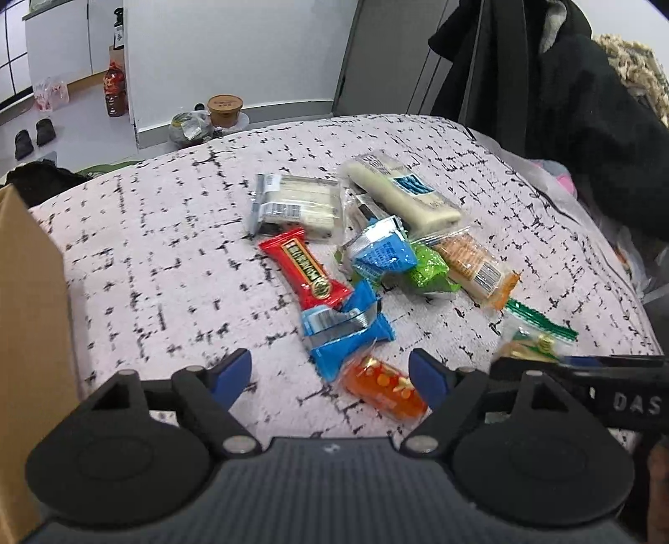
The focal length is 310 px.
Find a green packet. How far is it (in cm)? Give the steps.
Position in the image: (431, 270)
Edges: (413, 287), (442, 258)
Apparent size = √((442 − 413)² + (287 − 258)²) = 41 px
Actual size ≈ 2.9 cm
Depth = focal length × actual size / apparent size = 310 × 2.9 / 41 = 21.9 cm
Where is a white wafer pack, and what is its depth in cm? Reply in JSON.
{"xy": [297, 204], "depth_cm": 23.1}
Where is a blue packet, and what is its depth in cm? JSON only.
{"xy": [346, 331], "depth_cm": 18.2}
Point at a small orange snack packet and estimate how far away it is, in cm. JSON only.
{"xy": [381, 386], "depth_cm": 16.8}
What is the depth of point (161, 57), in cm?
81.0
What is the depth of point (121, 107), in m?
1.092
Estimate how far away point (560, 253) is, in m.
0.282
